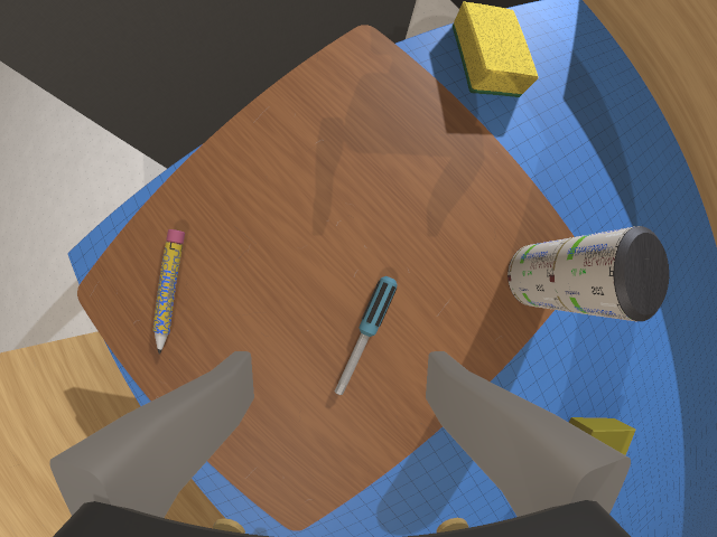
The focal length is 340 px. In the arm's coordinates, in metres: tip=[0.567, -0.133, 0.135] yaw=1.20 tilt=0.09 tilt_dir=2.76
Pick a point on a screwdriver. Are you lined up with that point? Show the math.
Screwdriver: pixel (369, 324)
Going straight down, the gripper lands at: (339, 332)
Gap right in the image ≈ 0.022 m
Gap up in the image ≈ 0.007 m
Image right, in the arm's axes = (cos(yaw), sin(yaw)) = (cos(1.20), sin(1.20)) = (0.362, 0.932)
Image up, in the arm's axes = (-sin(yaw), cos(yaw)) = (-0.932, 0.362)
Move = gap right · image right + gap up · image up = 0.022 · (0.362, 0.932) + 0.007 · (-0.932, 0.362) = (0.001, 0.023) m
Goal = tip + move = (0.567, -0.133) + (0.001, 0.023) = (0.568, -0.110) m
Length of the move = √(0.001² + 0.023²) = 0.023 m
Lined up (within 0.02 m)? 0.023 ≥ 0.02, so no
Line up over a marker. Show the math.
Marker: pixel (167, 286)
Going straight down, the gripper lands at: (339, 332)
Gap right in the image ≈ -0.139 m
Gap up in the image ≈ 0.034 m
Image right, in the arm's axes = (cos(yaw), sin(yaw)) = (cos(1.20), sin(1.20)) = (0.362, 0.932)
Image up, in the arm's axes = (-sin(yaw), cos(yaw)) = (-0.932, 0.362)
Move = gap right · image right + gap up · image up = -0.139 · (0.362, 0.932) + 0.034 · (-0.932, 0.362) = (-0.082, -0.117) m
Goal = tip + move = (0.567, -0.133) + (-0.082, -0.117) = (0.485, -0.250) m
Length of the move = √((-0.082)² + (-0.117)²) = 0.143 m
Lined up to begin with (within 0.02 m)? 0.143 ≥ 0.02, so no
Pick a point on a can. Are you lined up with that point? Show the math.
Can: pixel (594, 274)
Going straight down, the gripper lands at: (339, 332)
Gap right in the image ≈ 0.139 m
Gap up in the image ≈ 0.045 m
Image right, in the arm's axes = (cos(yaw), sin(yaw)) = (cos(1.20), sin(1.20)) = (0.362, 0.932)
Image up, in the arm's axes = (-sin(yaw), cos(yaw)) = (-0.932, 0.362)
Move = gap right · image right + gap up · image up = 0.139 · (0.362, 0.932) + 0.045 · (-0.932, 0.362) = (0.008, 0.146) m
Goal = tip + move = (0.567, -0.133) + (0.008, 0.146) = (0.575, 0.013) m
Length of the move = √(0.008² + 0.146²) = 0.146 m
Lined up (within 0.02 m)? 0.146 ≥ 0.02, so no
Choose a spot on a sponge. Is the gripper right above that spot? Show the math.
Sponge: pixel (493, 50)
Going straight down, the gripper lands at: (339, 332)
Gap right in the image ≈ 0.130 m
Gap up in the image ≈ 0.236 m
Image right, in the arm's axes = (cos(yaw), sin(yaw)) = (cos(1.20), sin(1.20)) = (0.362, 0.932)
Image up, in the arm's axes = (-sin(yaw), cos(yaw)) = (-0.932, 0.362)
Move = gap right · image right + gap up · image up = 0.130 · (0.362, 0.932) + 0.236 · (-0.932, 0.362) = (-0.173, 0.207) m
Goal = tip + move = (0.567, -0.133) + (-0.173, 0.207) = (0.394, 0.074) m
Length of the move = √((-0.173)² + 0.207²) = 0.270 m
Lined up (within 0.02 m)? 0.270 ≥ 0.02, so no
